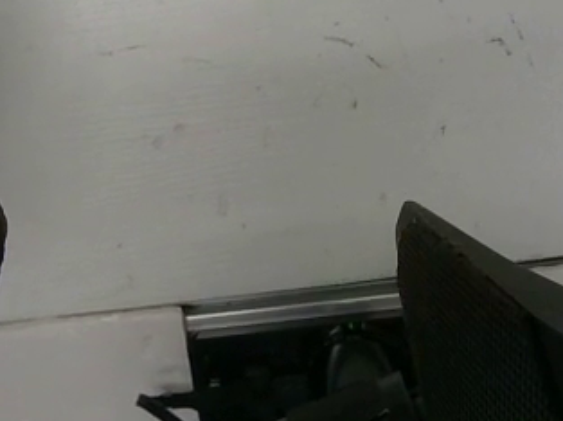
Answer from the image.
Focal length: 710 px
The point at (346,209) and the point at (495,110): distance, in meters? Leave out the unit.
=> 0.100
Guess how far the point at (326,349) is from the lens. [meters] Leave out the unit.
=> 0.422
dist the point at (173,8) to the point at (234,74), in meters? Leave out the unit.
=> 0.050
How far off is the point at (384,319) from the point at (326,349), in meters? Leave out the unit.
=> 0.039
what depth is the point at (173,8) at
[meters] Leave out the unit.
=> 0.378
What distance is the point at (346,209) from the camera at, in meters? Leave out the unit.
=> 0.416
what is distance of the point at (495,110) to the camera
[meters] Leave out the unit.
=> 0.399
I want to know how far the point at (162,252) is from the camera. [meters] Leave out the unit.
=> 0.423
